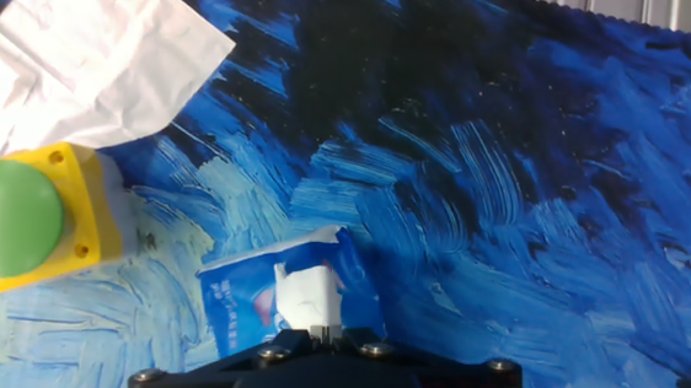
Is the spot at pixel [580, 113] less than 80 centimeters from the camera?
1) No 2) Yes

2

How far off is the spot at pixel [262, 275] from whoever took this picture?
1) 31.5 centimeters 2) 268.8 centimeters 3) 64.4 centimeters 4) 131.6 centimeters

1

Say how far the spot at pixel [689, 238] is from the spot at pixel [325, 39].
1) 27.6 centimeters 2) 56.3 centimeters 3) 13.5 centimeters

1

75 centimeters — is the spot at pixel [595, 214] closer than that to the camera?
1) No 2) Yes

2

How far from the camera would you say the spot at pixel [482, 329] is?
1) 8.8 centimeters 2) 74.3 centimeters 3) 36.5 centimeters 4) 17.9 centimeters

3

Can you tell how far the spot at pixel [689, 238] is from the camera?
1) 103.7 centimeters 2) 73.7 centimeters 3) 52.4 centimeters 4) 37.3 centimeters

4

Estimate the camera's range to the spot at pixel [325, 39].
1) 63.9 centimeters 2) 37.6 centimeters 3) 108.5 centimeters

2

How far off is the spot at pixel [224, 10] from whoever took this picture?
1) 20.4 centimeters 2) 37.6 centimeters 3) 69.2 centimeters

2

